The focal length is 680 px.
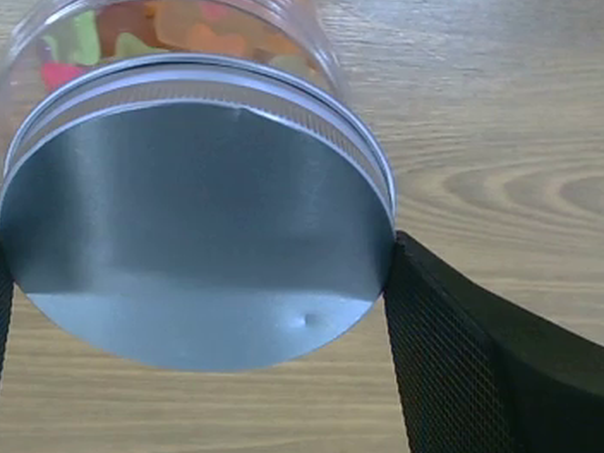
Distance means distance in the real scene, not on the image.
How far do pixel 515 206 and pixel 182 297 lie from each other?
151mm

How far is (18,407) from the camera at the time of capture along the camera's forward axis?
29.3 cm

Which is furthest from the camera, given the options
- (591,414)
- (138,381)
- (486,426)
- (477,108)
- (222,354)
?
(138,381)

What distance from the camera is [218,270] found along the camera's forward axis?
0.441 feet

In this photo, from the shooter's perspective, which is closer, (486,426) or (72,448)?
(486,426)

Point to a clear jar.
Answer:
[43, 45]

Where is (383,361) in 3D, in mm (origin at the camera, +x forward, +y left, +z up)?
(297, -33, -56)

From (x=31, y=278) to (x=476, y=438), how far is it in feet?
0.292

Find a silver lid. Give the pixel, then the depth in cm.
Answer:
(189, 208), 12.4 cm

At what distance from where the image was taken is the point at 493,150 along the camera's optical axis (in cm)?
23.3

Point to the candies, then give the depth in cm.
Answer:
[163,28], 12.4 cm

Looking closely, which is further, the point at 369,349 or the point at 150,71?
the point at 369,349

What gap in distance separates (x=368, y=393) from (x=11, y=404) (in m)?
0.157

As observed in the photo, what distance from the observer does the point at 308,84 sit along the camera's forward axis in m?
0.122

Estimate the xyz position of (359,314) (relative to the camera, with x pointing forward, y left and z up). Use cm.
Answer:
(14.7, -1.2, -1.8)

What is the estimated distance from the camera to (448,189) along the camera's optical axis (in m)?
0.241

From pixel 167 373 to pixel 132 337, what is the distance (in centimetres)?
14.7

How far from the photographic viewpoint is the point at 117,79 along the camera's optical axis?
0.114 m

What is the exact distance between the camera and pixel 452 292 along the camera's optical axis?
0.112 metres

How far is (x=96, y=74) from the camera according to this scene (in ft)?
0.382
